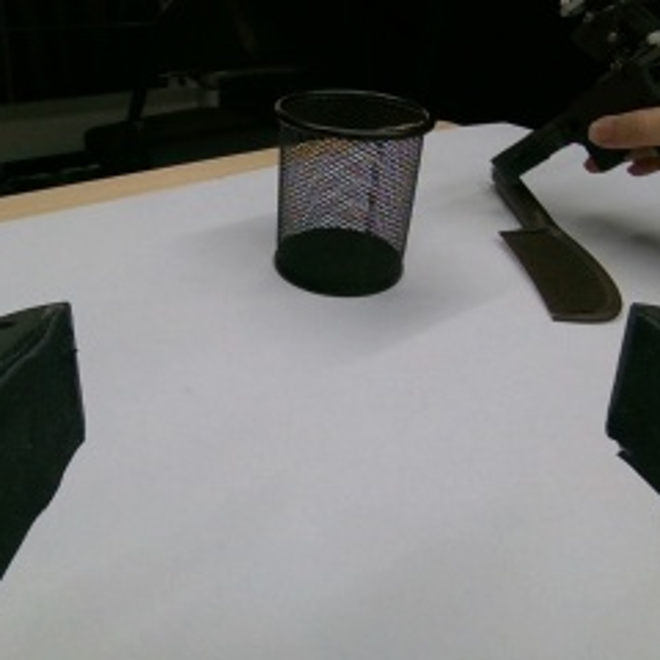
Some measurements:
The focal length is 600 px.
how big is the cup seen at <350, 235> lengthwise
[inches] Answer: 5.0 inches
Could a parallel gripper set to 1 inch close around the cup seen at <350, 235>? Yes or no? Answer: no
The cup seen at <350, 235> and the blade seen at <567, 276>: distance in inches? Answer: 6.0 inches
